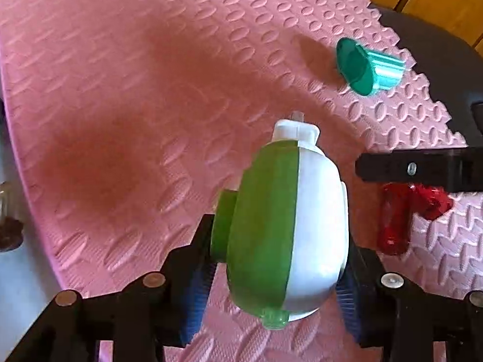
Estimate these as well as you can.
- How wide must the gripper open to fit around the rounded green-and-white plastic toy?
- 1.7 inches
